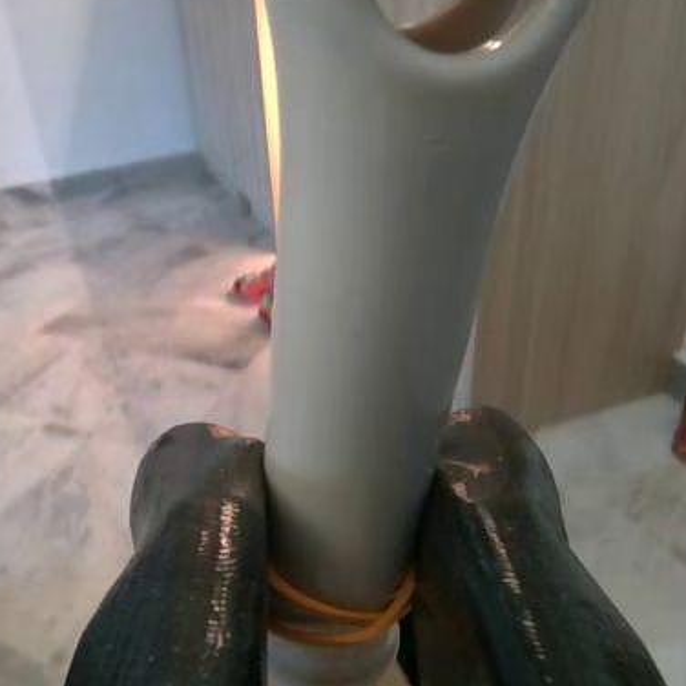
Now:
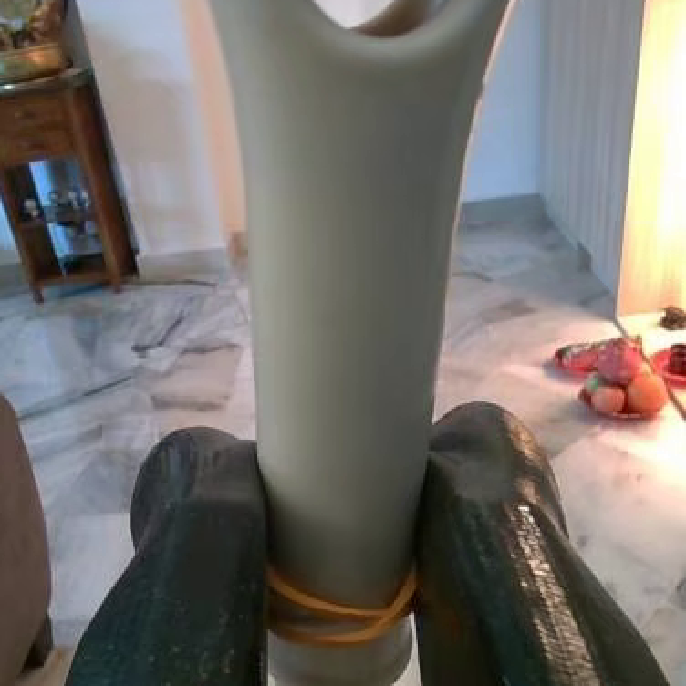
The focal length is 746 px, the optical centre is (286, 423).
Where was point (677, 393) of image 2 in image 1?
hidden
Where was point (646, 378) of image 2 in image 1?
hidden
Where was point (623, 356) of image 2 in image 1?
hidden
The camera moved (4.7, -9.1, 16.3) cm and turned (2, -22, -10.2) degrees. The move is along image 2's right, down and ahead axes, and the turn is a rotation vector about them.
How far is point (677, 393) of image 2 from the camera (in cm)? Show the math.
In image 1: hidden, so can't triangulate
Depth ≈ 155.0 cm
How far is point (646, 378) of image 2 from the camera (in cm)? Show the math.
In image 1: hidden, so can't triangulate
Depth ≈ 150.1 cm
